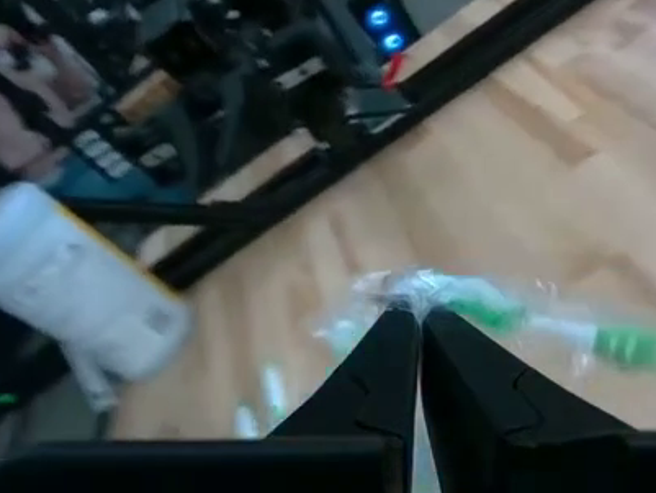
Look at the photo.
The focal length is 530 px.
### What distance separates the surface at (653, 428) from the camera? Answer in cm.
27.0 centimetres

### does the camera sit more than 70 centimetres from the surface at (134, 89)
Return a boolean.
true

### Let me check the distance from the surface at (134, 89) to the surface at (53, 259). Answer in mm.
1209 millimetres

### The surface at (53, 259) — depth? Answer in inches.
19.4 inches

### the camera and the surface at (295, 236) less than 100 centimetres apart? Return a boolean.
true

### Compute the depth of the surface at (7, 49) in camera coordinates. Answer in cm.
176.0 centimetres

